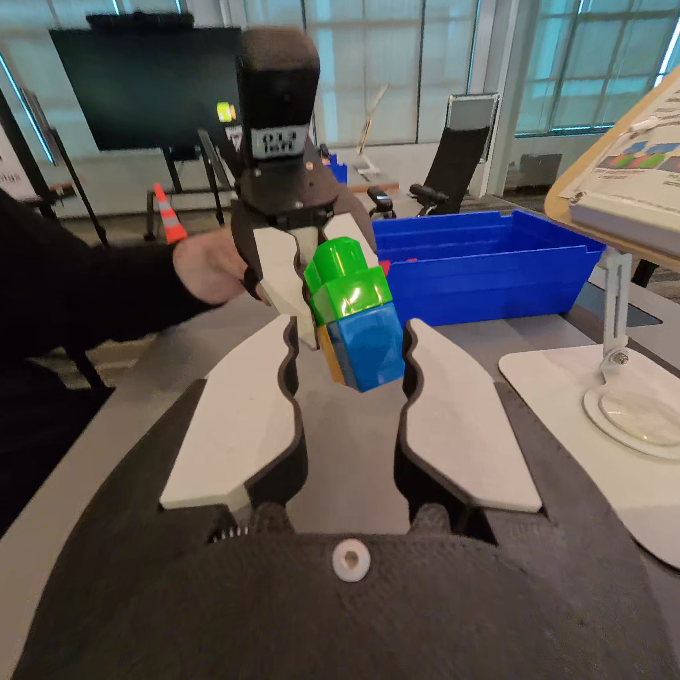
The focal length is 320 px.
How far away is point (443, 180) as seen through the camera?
4.479ft

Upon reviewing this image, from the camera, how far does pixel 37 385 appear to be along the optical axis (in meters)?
0.304

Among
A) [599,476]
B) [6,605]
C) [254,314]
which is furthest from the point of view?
[254,314]

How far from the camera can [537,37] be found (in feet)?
12.990

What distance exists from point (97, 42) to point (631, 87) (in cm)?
651.3

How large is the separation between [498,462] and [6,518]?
1.149ft

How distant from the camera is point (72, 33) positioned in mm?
2894

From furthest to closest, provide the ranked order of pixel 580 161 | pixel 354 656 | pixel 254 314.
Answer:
pixel 254 314
pixel 580 161
pixel 354 656

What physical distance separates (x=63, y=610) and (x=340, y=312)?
0.399 ft

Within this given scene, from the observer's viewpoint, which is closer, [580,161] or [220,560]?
[220,560]

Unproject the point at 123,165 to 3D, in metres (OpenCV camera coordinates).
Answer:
(-2.900, -2.345, 4.367)

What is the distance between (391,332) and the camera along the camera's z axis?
155mm

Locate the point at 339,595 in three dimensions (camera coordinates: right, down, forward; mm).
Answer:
(0, 38, 47)

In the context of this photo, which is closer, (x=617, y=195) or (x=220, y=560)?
(x=220, y=560)

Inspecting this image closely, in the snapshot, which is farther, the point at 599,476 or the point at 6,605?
the point at 599,476

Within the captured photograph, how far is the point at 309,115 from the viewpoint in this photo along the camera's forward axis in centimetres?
20.4

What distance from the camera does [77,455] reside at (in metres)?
0.291

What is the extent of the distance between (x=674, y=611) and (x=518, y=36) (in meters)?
5.895

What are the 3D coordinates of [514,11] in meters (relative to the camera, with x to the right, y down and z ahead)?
(2.134, -3.988, 3.752)

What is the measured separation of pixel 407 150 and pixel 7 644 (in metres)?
5.601

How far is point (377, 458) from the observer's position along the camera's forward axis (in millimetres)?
266

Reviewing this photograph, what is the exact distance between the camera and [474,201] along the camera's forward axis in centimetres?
458.7

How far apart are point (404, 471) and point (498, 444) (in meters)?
0.023
